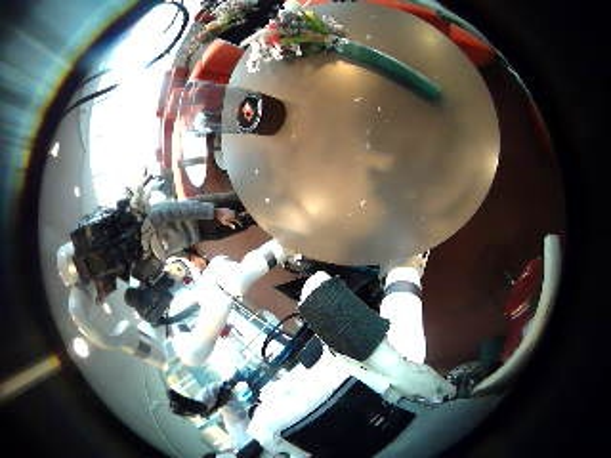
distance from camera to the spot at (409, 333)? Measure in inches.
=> 6.5
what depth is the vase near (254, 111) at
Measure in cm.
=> 27.2
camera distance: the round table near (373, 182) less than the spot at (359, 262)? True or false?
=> True.
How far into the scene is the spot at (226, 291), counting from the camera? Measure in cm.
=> 39.2
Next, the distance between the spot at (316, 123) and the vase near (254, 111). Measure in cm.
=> 14.9
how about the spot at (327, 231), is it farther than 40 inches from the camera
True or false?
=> False.
